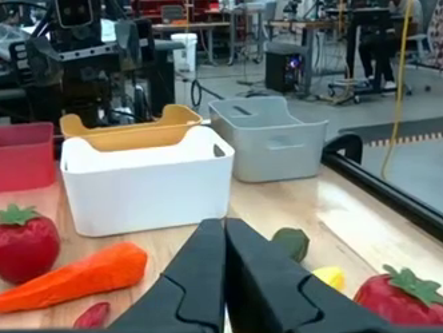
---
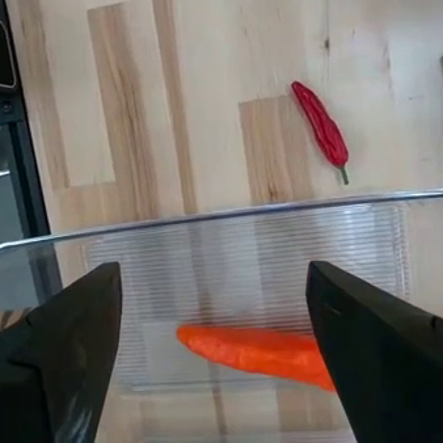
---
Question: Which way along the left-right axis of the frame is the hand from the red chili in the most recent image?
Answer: left

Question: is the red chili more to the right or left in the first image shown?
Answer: left

